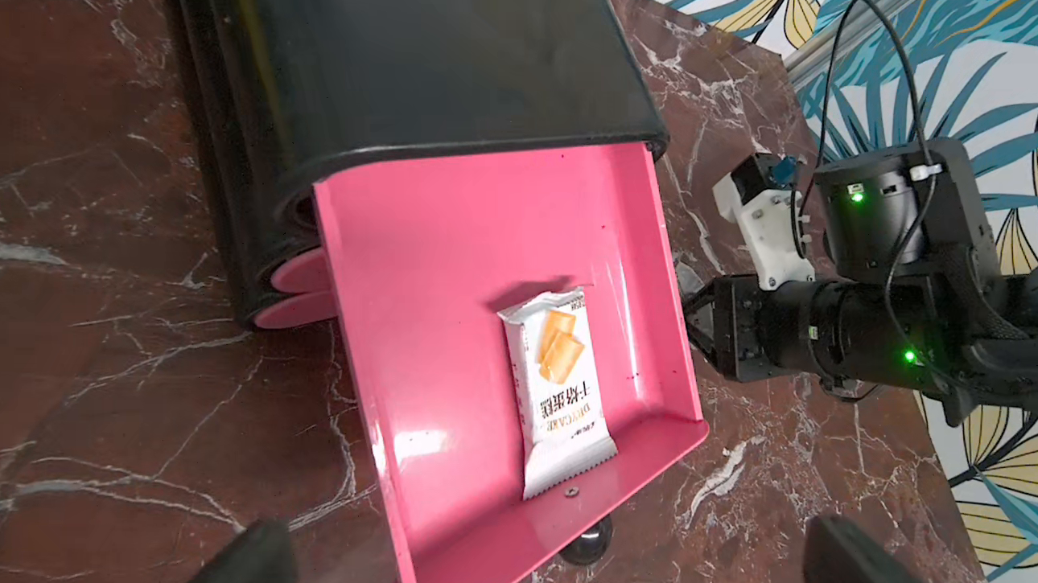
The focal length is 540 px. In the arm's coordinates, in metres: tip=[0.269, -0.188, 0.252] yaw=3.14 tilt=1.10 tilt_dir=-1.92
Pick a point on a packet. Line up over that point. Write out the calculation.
Packet: at (568, 443)
Where the gripper would land: (278, 562)
Gap right in the picture ≈ 0.100 m
Gap up in the picture ≈ 0.045 m
Picture right, in the arm's axes = (cos(yaw), sin(yaw)) = (cos(3.14), sin(3.14)) = (-1.000, 0.002)
Picture up, in the arm's axes = (-sin(yaw), cos(yaw)) = (-0.002, -1.000)
Move = gap right × picture right + gap up × picture up = 0.100 × (-1.000, 0.002) + 0.045 × (-0.002, -1.000) = (-0.100, -0.045) m
Goal = tip + move = (0.269, -0.188) + (-0.100, -0.045) = (0.169, -0.233) m
Distance to move = √((-0.100)² + (-0.045)²) = 0.110 m
Lined up to begin with (within 0.02 m)? 0.110 ≥ 0.02, so no
